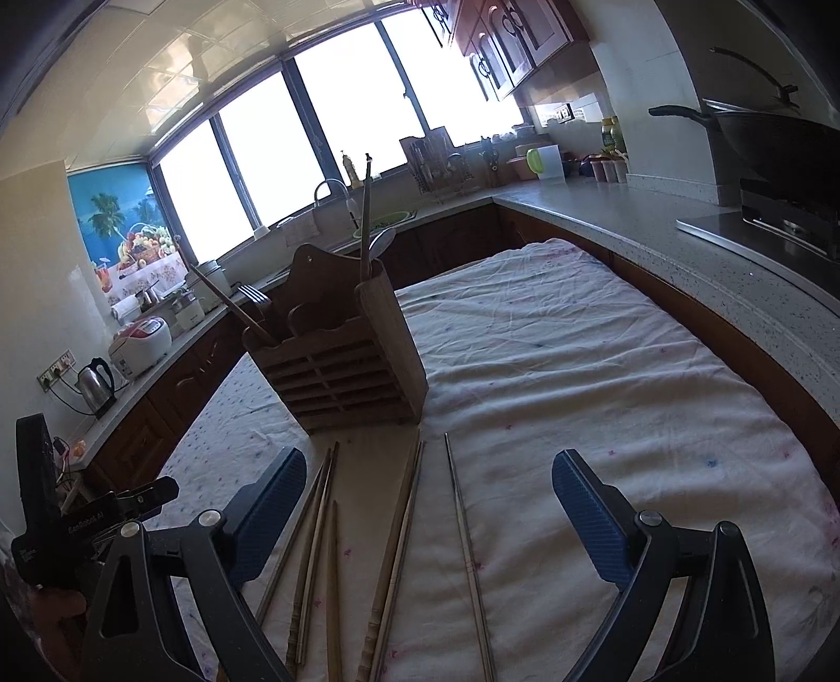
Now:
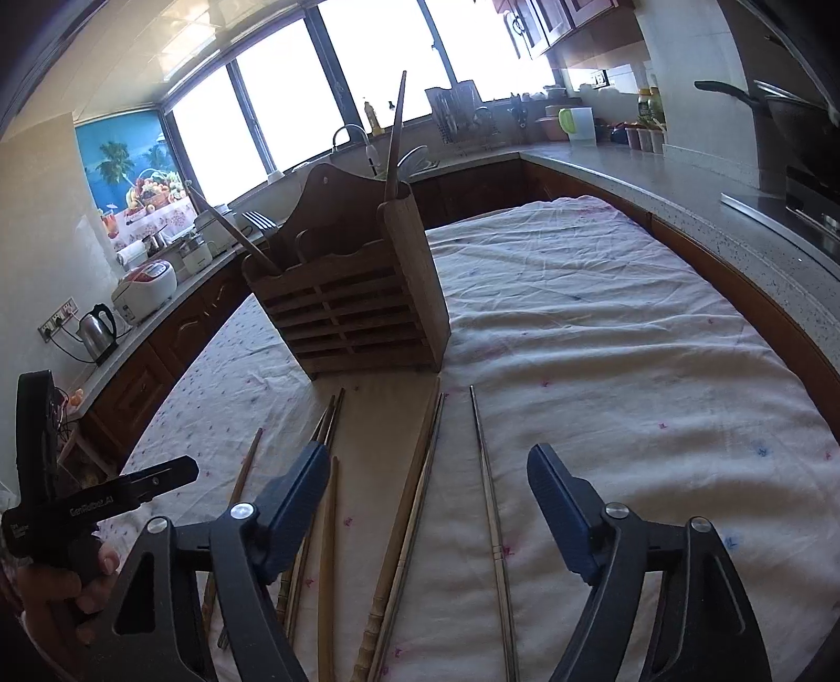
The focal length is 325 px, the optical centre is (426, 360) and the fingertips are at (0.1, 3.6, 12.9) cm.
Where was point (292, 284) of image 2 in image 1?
[288, 354]
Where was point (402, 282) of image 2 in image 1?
[380, 351]
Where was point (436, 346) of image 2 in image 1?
[415, 401]
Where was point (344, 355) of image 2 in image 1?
[336, 413]
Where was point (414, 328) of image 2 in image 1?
[394, 388]
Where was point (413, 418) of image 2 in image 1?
[398, 464]
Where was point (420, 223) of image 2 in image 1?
[393, 297]
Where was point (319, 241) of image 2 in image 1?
[308, 316]
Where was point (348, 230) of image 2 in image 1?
[332, 305]
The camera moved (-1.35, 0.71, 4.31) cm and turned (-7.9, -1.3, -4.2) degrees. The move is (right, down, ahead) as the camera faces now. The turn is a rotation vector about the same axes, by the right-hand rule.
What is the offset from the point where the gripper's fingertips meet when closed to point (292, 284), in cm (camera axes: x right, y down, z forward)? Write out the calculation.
Same point in image 1: (288, 354)
Lens distortion: too large to triangulate
Depth ≈ 23.8 cm
Right of the camera ≈ -10.7 cm
Down from the camera ≈ -6.1 cm
From the fingertips = (right, down, depth) - fingertips = (-10.7, -6.1, 23.8) - (0.1, 3.6, 12.9) = (-10.8, -9.7, 10.9) cm
Would closing now pinch that exact spot? no
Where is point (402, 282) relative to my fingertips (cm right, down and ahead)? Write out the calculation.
Same point in image 1: (380, 351)
Lens distortion: small
Corrected for the turn = (380, 351) rotated by (7.9, 1.3, 4.2) degrees = (389, 303)
Shift in y = 303 - 282 = 21 px
Pixels from centre = 303 - 360 = -57 px
Depth = (focal length · move down - pixels from centre · move ahead) / shift = (325 · 0.71 - (-57) · 4.31) / 21 = (230.75 - (-245.67)) / 21 = 476.42 / 21 = 22.7 cm
Right of the camera ≈ -1.7 cm
Down from the camera ≈ -5.6 cm
From the fingertips = (right, down, depth) - fingertips = (-1.7, -5.6, 22.7) - (0.1, 3.6, 12.9) = (-1.8, -9.2, 9.8) cm
Would closing now pinch that exact spot? no
